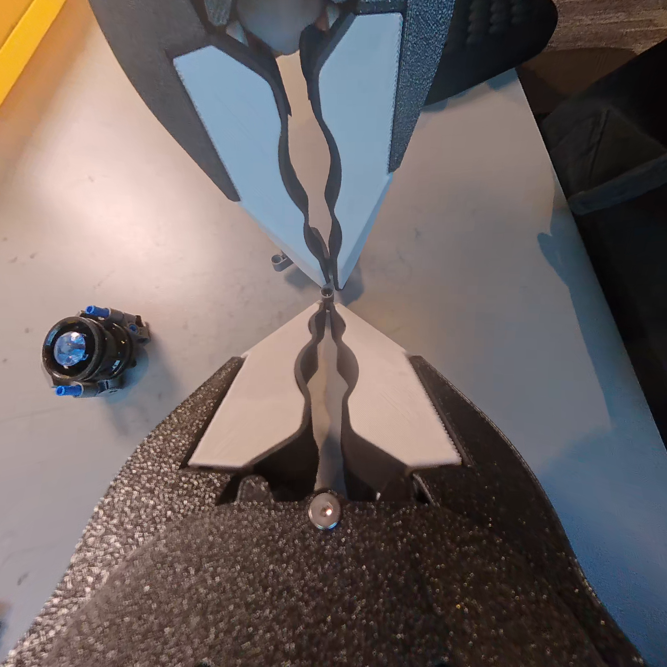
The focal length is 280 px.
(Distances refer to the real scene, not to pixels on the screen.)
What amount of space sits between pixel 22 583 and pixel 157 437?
0.148 meters

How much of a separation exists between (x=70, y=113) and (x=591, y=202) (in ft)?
1.236

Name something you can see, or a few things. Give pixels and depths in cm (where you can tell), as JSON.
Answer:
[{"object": "small grey connector", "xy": [279, 259]}, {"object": "grey table", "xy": [451, 324], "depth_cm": 16.6}]

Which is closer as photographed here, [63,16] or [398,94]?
[398,94]

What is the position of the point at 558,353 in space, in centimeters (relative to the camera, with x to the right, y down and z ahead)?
(12.7, 1.1, 15.9)

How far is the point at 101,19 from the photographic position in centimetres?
6.9

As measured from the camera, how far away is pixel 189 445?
0.068 m

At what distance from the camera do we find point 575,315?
16.5 centimetres

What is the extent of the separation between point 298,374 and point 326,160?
7.23 inches

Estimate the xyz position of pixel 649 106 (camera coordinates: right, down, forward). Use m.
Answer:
(0.167, -0.120, 0.148)

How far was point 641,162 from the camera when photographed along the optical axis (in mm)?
140

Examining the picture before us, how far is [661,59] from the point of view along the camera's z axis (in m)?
0.154

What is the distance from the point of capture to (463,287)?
17.3 centimetres

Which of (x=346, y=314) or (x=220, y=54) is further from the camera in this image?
(x=346, y=314)

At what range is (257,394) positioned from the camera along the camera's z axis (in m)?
0.082

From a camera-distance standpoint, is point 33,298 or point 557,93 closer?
point 33,298

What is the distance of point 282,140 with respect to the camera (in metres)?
0.095

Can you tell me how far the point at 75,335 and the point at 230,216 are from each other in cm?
11.4
